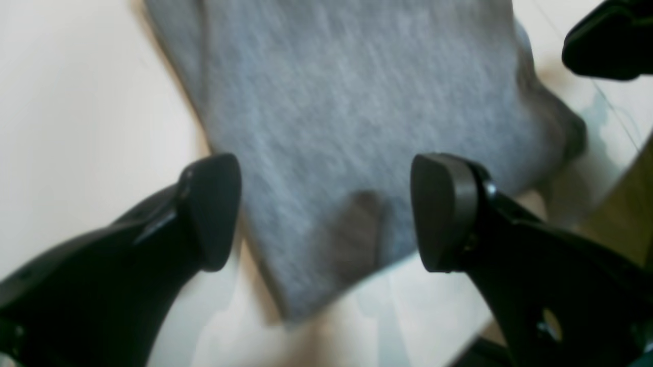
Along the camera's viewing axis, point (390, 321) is 15.7 centimetres out.
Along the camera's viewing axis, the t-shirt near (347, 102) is 16.2 centimetres out.
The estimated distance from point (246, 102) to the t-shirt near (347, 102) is 5.7 centimetres.
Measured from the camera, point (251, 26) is 14.6 centimetres away.
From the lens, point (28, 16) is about 14.5 centimetres away.
